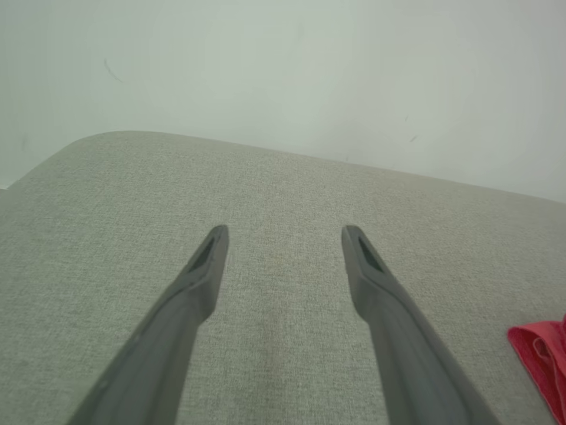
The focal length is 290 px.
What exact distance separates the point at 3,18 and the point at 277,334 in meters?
0.653

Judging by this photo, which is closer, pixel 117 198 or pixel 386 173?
pixel 117 198

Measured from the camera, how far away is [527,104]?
52.3cm

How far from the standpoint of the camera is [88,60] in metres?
0.471

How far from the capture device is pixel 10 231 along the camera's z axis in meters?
0.220

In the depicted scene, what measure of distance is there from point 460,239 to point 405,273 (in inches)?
3.73

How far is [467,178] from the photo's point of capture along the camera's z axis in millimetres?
624

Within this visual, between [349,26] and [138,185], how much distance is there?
1.327 feet

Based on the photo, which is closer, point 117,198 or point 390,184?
point 117,198

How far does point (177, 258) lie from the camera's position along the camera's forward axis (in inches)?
8.37

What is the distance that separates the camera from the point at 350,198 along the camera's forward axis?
31.2cm

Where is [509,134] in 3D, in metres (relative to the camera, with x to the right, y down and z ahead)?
(0.458, -0.157, 0.562)

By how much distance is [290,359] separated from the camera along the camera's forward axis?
0.560ft

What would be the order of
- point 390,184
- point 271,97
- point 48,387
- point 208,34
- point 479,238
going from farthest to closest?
point 271,97 > point 208,34 > point 390,184 > point 479,238 > point 48,387

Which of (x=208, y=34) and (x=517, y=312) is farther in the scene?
(x=208, y=34)

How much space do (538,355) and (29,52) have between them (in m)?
0.769

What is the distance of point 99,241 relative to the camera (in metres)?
0.218

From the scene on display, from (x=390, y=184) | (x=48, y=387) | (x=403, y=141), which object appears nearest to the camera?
(x=48, y=387)

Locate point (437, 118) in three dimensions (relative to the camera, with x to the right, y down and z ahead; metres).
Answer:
(0.297, -0.181, 0.541)

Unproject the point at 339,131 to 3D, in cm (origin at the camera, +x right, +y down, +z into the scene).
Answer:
(11.1, -15.8, 55.6)

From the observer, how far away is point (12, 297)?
0.176 m

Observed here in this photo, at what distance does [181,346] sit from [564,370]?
236mm

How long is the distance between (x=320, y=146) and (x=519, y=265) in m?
0.386
